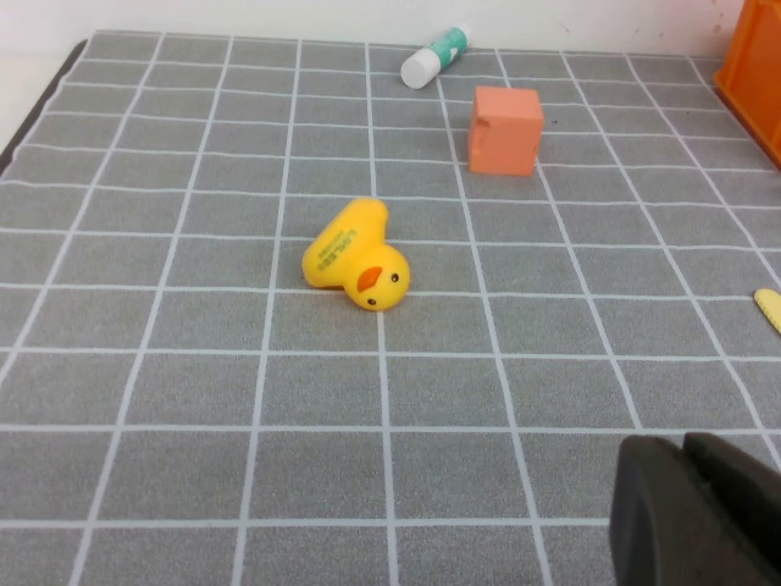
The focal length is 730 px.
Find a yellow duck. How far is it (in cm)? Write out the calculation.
Position in the image: (350, 256)
Edge pixels: (327, 227), (403, 294)
Span in the image = √((403 − 327)² + (294 − 227)²) = 101 px
Real span ≈ 4.4 cm
Distance from the camera = focal length × real span ÷ span in the image = 730 × 4.4 ÷ 101 = 31.8 cm
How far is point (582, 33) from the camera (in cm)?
56.6
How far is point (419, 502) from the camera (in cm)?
25.8
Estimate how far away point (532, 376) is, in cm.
30.7
